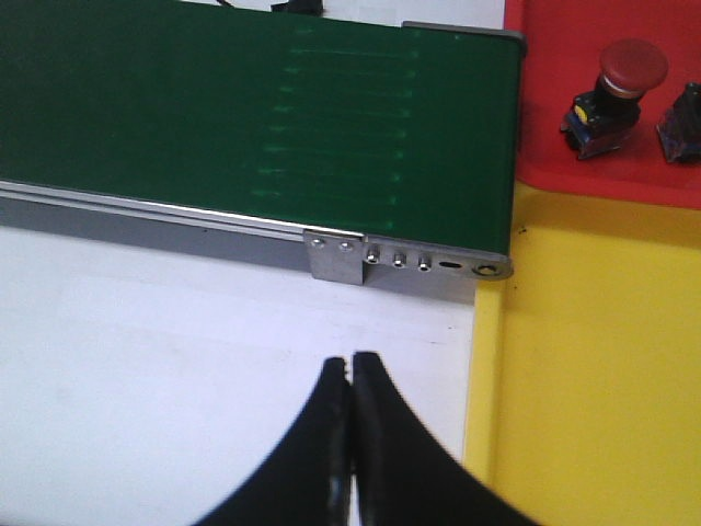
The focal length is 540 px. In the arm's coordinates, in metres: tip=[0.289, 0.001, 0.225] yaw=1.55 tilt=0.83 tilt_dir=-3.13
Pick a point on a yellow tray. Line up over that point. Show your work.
Yellow tray: pixel (602, 363)
Where the gripper would land: (375, 477)
Error right in the picture ≈ 0.137 m
Error up in the picture ≈ 0.060 m
Picture right, in the arm's axes = (cos(yaw), sin(yaw)) = (cos(1.55), sin(1.55)) = (0.021, 1.000)
Picture up, in the arm's axes = (-sin(yaw), cos(yaw)) = (-1.000, 0.021)
Move = error right × picture right + error up × picture up = 0.137 × (0.021, 1.000) + 0.060 × (-1.000, 0.021) = (-0.057, 0.138) m
Goal = tip + move = (0.289, 0.001) + (-0.057, 0.138) = (0.232, 0.139) m
Distance to move = √((-0.057)² + 0.138²) = 0.149 m
Lined up before moving (within 0.02 m)? 0.149 ≥ 0.02, so no
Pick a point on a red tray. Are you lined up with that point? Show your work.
Red tray: pixel (548, 132)
Where the gripper would land: (375, 477)
Error right in the picture ≈ 0.132 m
Error up in the picture ≈ 0.225 m
Picture right, in the arm's axes = (cos(yaw), sin(yaw)) = (cos(1.55), sin(1.55)) = (0.021, 1.000)
Picture up, in the arm's axes = (-sin(yaw), cos(yaw)) = (-1.000, 0.021)
Move = error right × picture right + error up × picture up = 0.132 × (0.021, 1.000) + 0.225 × (-1.000, 0.021) = (-0.222, 0.137) m
Goal = tip + move = (0.289, 0.001) + (-0.222, 0.137) = (0.067, 0.138) m
Distance to move = √((-0.222)² + 0.137²) = 0.261 m
Lined up (within 0.02 m)? 0.261 ≥ 0.02, so no
